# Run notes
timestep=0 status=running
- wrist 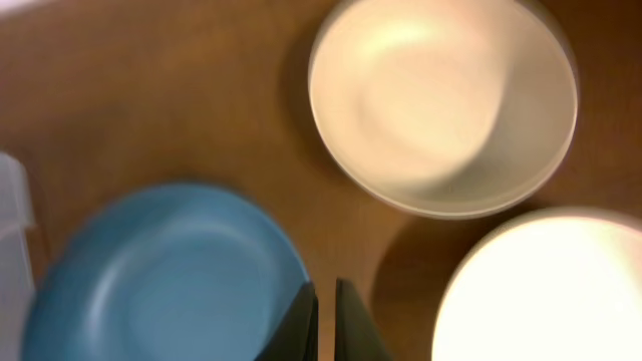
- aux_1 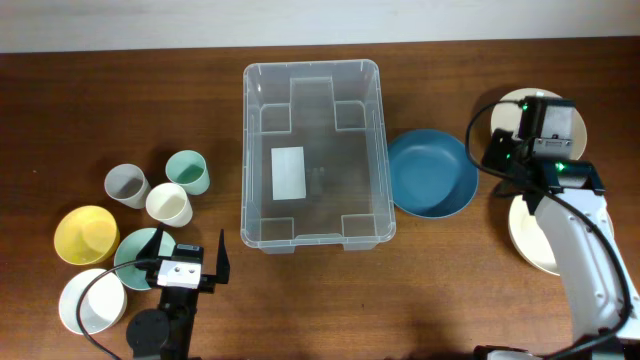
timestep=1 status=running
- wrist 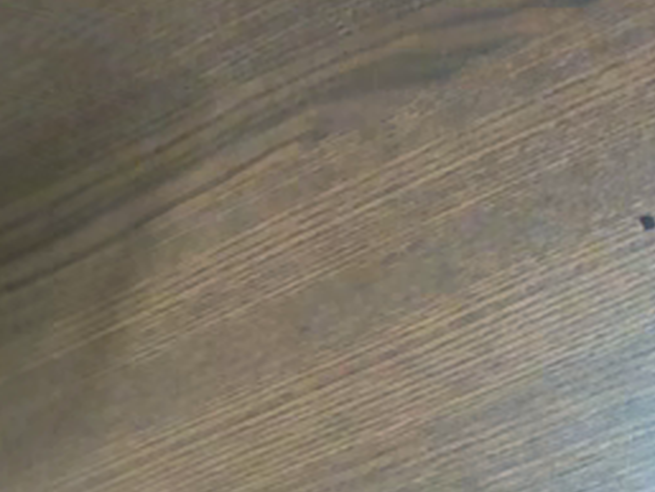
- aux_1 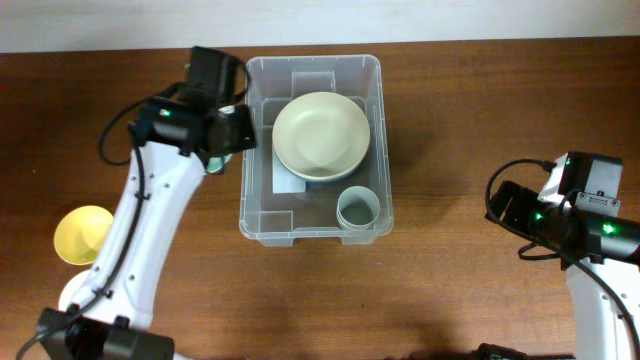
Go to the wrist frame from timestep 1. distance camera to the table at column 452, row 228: 265 mm
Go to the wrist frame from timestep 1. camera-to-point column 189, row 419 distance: 270 mm
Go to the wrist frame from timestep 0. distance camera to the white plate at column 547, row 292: 254 mm
